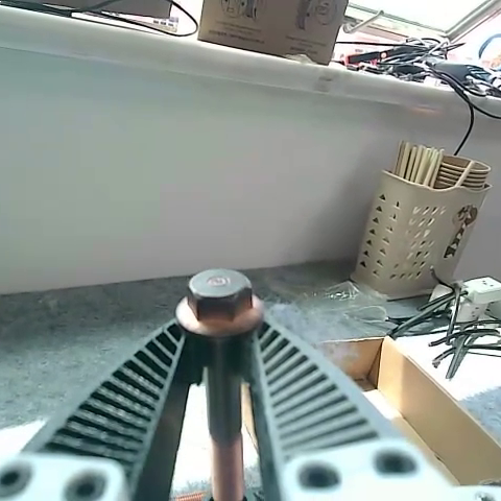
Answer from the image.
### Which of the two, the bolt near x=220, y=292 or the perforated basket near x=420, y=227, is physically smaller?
bolt

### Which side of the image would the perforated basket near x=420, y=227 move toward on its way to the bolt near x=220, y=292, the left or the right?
left

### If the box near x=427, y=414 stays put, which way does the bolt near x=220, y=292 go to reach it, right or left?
right

